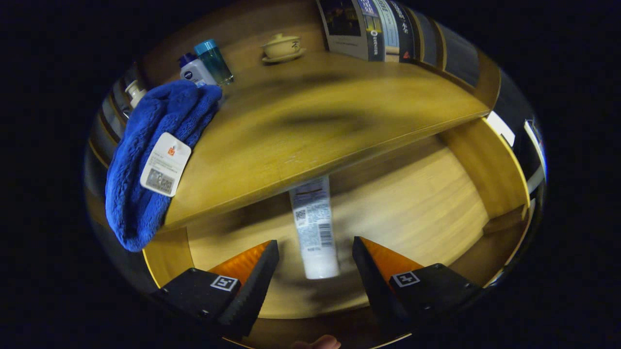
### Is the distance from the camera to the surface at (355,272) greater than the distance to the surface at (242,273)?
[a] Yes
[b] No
a

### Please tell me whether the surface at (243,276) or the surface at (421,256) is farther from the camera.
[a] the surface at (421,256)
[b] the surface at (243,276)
a

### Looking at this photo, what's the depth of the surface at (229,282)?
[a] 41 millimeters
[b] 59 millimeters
b

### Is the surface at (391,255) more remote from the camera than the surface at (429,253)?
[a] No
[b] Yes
a

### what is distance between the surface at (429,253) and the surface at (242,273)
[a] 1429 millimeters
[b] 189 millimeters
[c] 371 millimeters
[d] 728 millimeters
b

